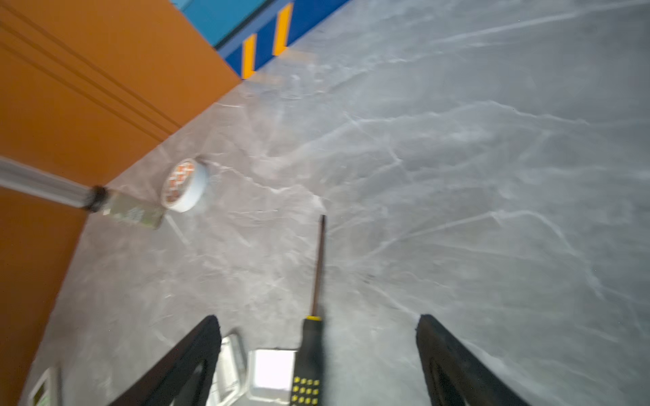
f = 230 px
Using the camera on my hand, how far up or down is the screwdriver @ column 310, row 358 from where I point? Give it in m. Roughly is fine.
0.12 metres down
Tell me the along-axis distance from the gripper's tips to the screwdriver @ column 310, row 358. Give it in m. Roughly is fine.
0.06 metres
